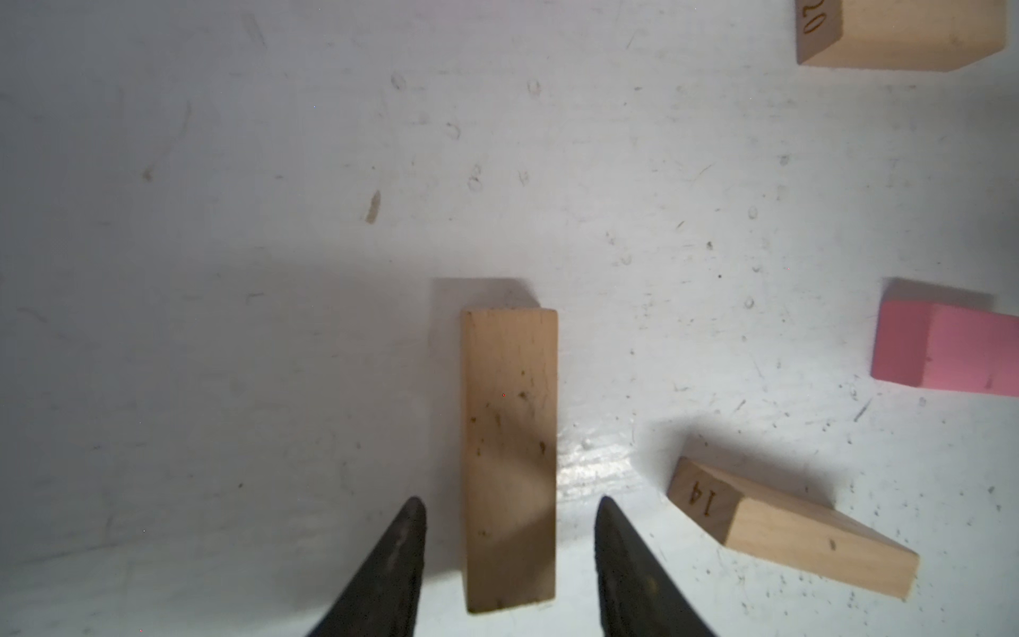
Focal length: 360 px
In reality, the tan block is 26 mm wide.
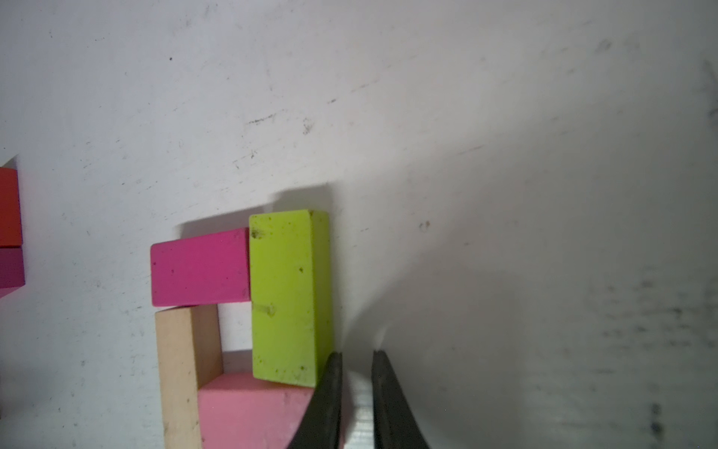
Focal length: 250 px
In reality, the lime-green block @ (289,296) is 32 mm wide.
